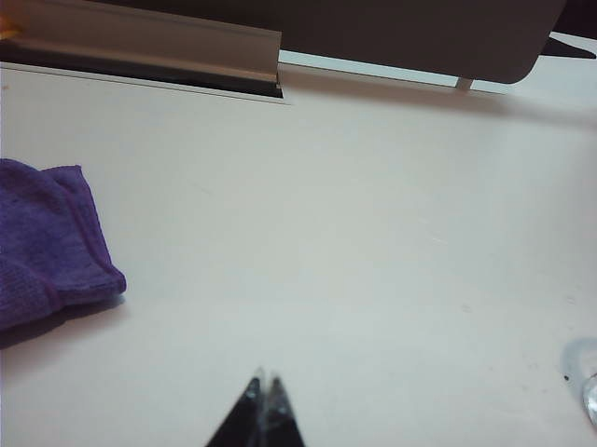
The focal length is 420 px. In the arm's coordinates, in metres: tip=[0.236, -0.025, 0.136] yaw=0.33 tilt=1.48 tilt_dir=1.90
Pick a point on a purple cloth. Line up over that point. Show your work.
Purple cloth: at (42, 238)
Spot straight below the gripper: below the image
Offset right in the image ≈ -0.147 m
Offset up in the image ≈ 0.156 m
Image right, in the arm's axes = (cos(yaw), sin(yaw)) = (cos(0.33), sin(0.33)) = (0.946, 0.324)
Image up, in the arm's axes = (-sin(yaw), cos(yaw)) = (-0.324, 0.946)
Move = offset right · image right + offset up · image up = -0.147 · (0.946, 0.324) + 0.156 · (-0.324, 0.946) = (-0.190, 0.100) m
New position = tip + move = (0.236, -0.025) + (-0.190, 0.100) = (0.046, 0.075) m
Distance to move = √((-0.190)² + 0.100²) = 0.215 m
Lined up to begin with (within 0.02 m)? 0.215 ≥ 0.02, so no
